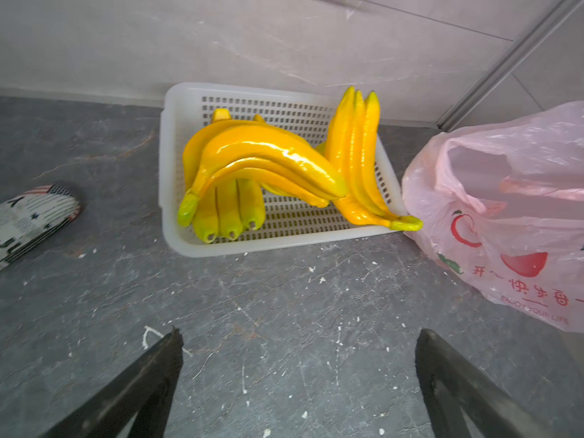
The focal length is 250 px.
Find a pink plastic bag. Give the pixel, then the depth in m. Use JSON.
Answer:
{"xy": [542, 227], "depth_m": 0.280}

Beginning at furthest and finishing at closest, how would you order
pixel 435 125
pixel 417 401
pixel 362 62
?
1. pixel 435 125
2. pixel 362 62
3. pixel 417 401

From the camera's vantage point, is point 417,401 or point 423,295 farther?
point 423,295

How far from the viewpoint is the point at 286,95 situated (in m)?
0.42

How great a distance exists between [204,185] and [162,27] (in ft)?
1.00

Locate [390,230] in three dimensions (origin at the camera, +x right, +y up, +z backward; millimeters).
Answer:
(151, -15, -371)

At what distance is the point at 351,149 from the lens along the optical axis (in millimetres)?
384

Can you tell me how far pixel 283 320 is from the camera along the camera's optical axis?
371mm

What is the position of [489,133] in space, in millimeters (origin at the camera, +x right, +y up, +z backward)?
(265, 107, -315)

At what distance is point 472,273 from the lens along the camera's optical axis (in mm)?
368

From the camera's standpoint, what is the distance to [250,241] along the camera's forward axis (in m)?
0.30

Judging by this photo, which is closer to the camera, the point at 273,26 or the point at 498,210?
the point at 498,210

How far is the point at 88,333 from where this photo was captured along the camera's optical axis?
310 millimetres

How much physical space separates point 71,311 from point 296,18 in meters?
0.53

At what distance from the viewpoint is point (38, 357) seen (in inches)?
11.46

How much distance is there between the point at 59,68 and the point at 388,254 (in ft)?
2.15

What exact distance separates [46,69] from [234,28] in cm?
32.3

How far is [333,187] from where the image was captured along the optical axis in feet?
1.04
